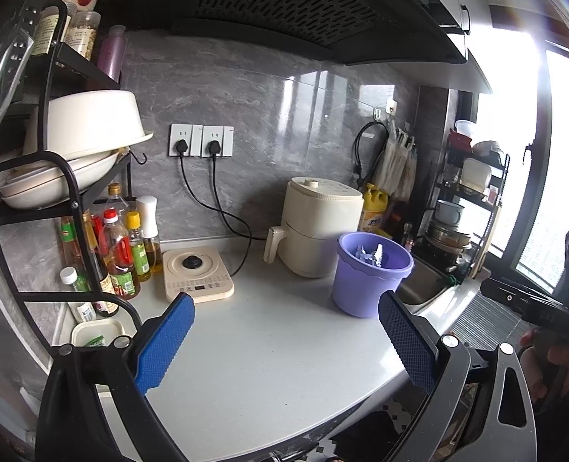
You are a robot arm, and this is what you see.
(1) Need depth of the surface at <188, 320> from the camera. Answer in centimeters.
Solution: 10.5 centimeters, roughly.
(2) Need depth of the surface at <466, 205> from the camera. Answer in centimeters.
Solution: 83.2 centimeters, roughly.
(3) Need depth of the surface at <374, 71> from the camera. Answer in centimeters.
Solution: 70.3 centimeters, roughly.
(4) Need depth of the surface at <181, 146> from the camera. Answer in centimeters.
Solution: 53.5 centimeters, roughly.
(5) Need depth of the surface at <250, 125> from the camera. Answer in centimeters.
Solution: 61.1 centimeters, roughly.
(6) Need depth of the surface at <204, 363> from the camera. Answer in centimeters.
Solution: 36.5 centimeters, roughly.
